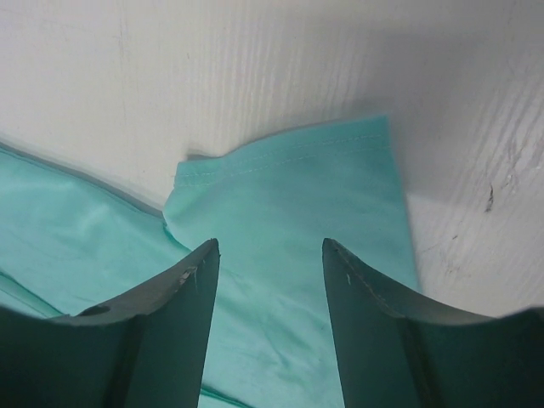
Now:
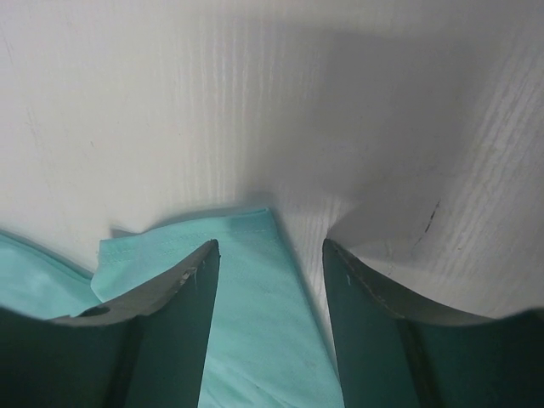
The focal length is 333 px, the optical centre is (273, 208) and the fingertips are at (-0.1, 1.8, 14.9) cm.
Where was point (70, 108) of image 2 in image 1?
[171, 15]
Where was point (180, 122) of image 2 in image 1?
[299, 24]
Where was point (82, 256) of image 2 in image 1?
[148, 187]
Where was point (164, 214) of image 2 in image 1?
[256, 131]
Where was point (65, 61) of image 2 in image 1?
out of view
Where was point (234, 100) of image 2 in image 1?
out of view
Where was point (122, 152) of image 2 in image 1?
[222, 62]
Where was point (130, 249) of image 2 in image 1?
[210, 172]
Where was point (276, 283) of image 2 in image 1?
[375, 201]
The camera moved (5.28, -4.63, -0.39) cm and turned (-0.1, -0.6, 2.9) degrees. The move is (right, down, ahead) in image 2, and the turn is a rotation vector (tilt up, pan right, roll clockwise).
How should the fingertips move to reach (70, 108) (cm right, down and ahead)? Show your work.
Match in image 1: (171, 15)
Lens distortion: small
Corrected for the turn = (171, 15) rotated by (0.1, 0.6, -2.9) degrees = (165, 20)
Parallax in x = 165 - 70 = 95 px
Pixels from centre = 165 - 273 = -108 px
Depth = (focal length * move right - pixels from centre * move ahead) / parallax = (333 * 5.28 - (-108) * (-0.39)) / 95 = (1758.24 - 42.12) / 95 = 1716.12 / 95 = 18.1 cm
Right of the camera ~ -11.2 cm
Down from the camera ~ -5.5 cm
From the fingertips = (right, down, depth) - fingertips = (-11.2, -5.5, 18.1) - (-0.1, 1.8, 14.9) = (-11.1, -7.3, 3.2) cm
Would the fingertips close on that exact spot? no
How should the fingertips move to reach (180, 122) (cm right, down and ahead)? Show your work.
Match in image 1: (299, 24)
Lens distortion: small
Corrected for the turn = (299, 24) rotated by (0.1, 0.6, -2.9) degrees = (293, 22)
Parallax in x = 293 - 180 = 113 px
Pixels from centre = 293 - 273 = 20 px
Depth = (focal length * move right - pixels from centre * move ahead) / parallax = (333 * 5.28 - 20 * (-0.39)) / 113 = (1758.24 - (-7.8)) / 113 = 1766.04 / 113 = 15.6 cm
Right of the camera = (x - centre x) * depth / focal length = (180 - 273) * 15.6 / 333 = -4.4 cm
Down from the camera = (y - centre y) * depth / focal length = (122 - 208) * 15.6 / 333 = -4.0 cm
From the fingertips = (right, down, depth) - fingertips = (-4.4, -4.0, 15.6) - (-0.1, 1.8, 14.9) = (-4.3, -5.8, 0.7) cm
Would the fingertips close on that exact spot? no
